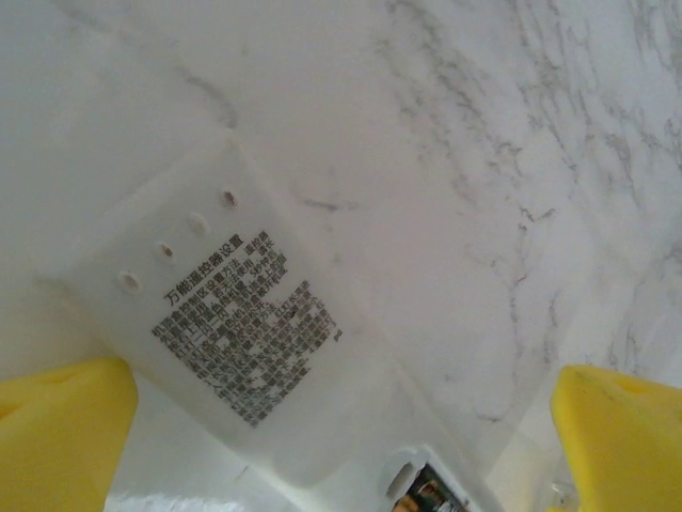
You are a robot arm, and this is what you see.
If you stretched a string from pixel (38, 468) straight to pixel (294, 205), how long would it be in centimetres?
7.9 cm.
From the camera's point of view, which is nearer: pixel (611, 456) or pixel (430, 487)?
Pixel (611, 456).
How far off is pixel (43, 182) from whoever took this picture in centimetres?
8.5 cm.
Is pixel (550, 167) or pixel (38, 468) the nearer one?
Pixel (38, 468).
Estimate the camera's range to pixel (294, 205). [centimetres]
11.8 cm.
